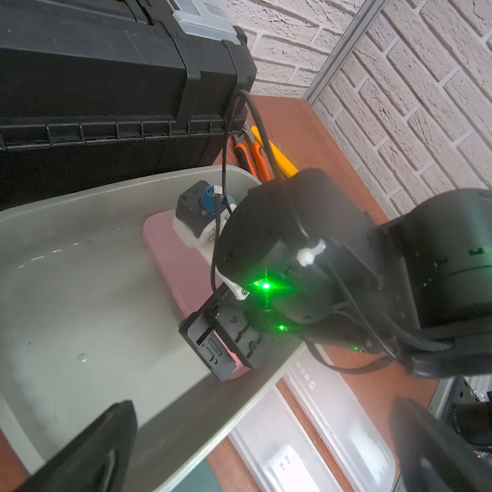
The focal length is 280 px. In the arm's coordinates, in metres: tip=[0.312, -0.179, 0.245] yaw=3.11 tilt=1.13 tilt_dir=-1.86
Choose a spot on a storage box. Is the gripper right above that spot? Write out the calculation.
Storage box: pixel (56, 297)
Where the gripper would land: (151, 436)
Offset right in the picture ≈ -0.113 m
Offset up in the picture ≈ 0.107 m
Picture right, in the arm's axes = (cos(yaw), sin(yaw)) = (cos(3.11), sin(3.11)) = (-1.000, 0.032)
Picture up, in the arm's axes = (-sin(yaw), cos(yaw)) = (-0.032, -1.000)
Move = offset right × picture right + offset up × picture up = -0.113 × (-1.000, 0.032) + 0.107 × (-0.032, -1.000) = (0.110, -0.111) m
Target = tip + move = (0.312, -0.179) + (0.110, -0.111) = (0.422, -0.290) m
Distance to move = √(0.110² + (-0.111)²) = 0.156 m
Lined up (within 0.02 m)? 0.156 ≥ 0.02, so no
